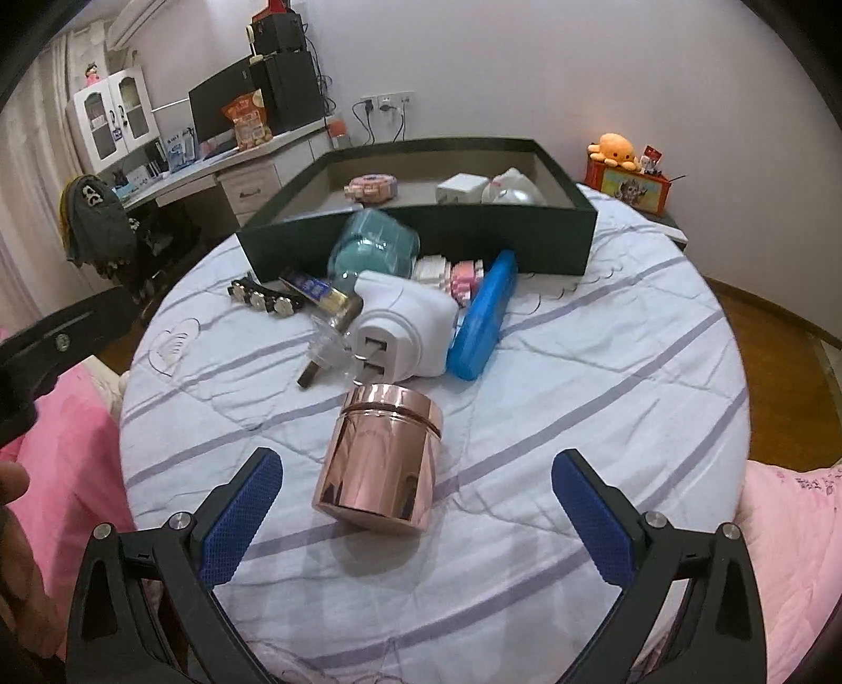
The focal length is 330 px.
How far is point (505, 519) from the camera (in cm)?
12.2
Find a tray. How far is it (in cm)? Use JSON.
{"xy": [296, 229], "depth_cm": 22.0}
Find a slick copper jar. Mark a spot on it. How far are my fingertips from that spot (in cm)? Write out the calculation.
Where the fingertips would meet: at (417, 450), depth ≈ 12.9 cm
Slick copper jar: at (378, 471), depth ≈ 10.9 cm
Ahead = object depth - fingertip depth = 10.9 - 12.9 = -2.0 cm
Right of the fingertips ≈ -1.4 cm
Down from the fingertips ≈ 0.2 cm
Total distance = sqrt(ahead^2 + right^2 + down^2) = sqrt((-2.0)^2 + (-1.4)^2 + 0.2^2) = 2.4 cm
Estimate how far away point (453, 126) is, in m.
1.114
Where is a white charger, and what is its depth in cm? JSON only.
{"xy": [401, 335], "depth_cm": 14.2}
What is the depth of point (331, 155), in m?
0.367
